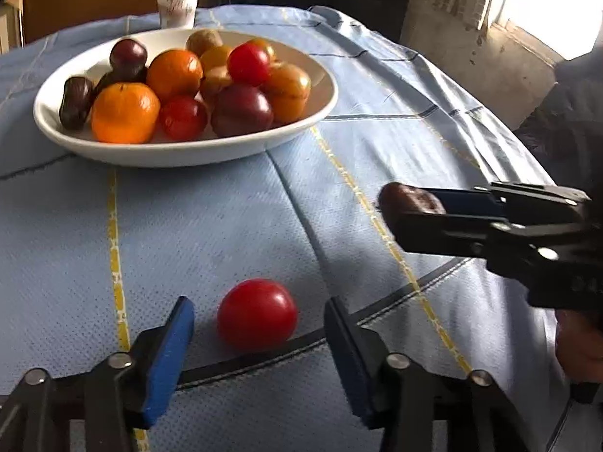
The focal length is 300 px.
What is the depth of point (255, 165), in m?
0.199
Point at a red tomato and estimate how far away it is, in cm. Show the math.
Pixel: (257, 314)
Edges: (218, 333), (292, 298)
Span in pixels = √((292 - 218)² + (333 - 298)²) = 82 px
True span ≈ 3.3 cm
Distance = focal length × true span / span in pixels = 300 × 3.3 / 82 = 12.1 cm
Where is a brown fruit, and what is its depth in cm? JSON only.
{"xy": [403, 199], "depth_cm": 13.2}
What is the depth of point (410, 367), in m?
0.069
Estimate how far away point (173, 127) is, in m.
0.176
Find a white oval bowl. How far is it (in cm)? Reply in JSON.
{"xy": [296, 128], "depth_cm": 16.9}
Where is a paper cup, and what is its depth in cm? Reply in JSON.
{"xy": [178, 3], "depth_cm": 34.2}
